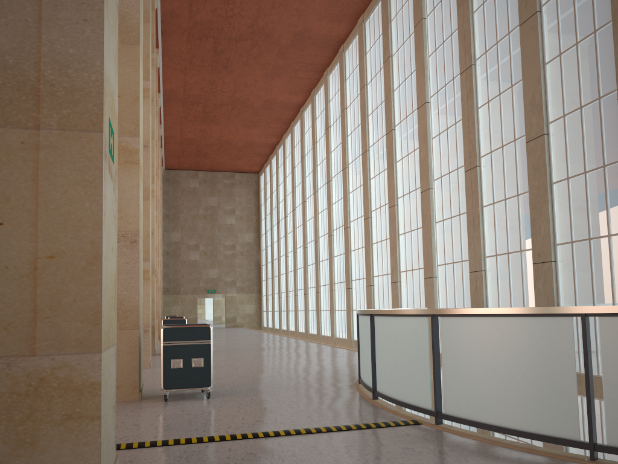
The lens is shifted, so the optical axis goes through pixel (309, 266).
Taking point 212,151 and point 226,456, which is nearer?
point 226,456

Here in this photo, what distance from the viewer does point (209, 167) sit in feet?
189

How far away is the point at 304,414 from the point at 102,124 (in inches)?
236

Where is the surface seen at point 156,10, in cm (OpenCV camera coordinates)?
(-786, -1321, 2755)

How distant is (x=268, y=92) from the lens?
3819cm

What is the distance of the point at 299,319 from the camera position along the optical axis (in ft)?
140

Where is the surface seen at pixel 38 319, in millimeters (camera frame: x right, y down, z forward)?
(-2418, 467, 4782)

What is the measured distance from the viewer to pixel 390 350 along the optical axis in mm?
9558

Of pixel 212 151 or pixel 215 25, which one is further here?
pixel 212 151

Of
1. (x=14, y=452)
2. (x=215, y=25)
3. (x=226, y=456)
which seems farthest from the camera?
(x=215, y=25)

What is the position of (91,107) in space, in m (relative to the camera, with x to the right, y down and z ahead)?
(-2.06, -1.51, 5.04)

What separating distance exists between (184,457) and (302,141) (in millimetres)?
36543

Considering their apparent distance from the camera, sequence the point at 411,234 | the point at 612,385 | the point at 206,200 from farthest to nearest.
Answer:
the point at 206,200 → the point at 411,234 → the point at 612,385

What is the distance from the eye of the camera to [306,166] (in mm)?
40508

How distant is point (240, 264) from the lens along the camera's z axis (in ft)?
195

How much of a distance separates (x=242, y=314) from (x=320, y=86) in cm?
2976

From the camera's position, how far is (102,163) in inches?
198

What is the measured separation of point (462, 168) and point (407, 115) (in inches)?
217

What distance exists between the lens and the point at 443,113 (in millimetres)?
20290

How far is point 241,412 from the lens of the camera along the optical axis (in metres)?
9.51

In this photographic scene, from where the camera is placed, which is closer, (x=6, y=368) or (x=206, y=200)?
(x=6, y=368)

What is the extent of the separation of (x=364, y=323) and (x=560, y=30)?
9.78 m

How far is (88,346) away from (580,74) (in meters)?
13.6
